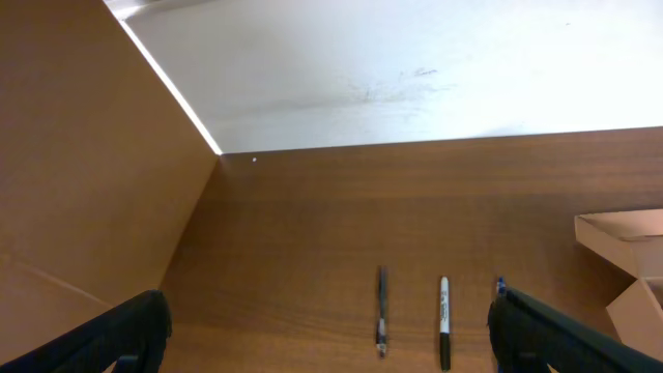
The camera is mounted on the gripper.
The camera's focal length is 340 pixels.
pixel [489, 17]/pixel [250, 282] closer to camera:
Pixel [489, 17]
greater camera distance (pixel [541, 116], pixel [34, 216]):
Pixel [541, 116]
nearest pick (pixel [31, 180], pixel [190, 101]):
Pixel [31, 180]
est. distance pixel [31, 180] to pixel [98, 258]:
0.156 m
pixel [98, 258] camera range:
0.543 m
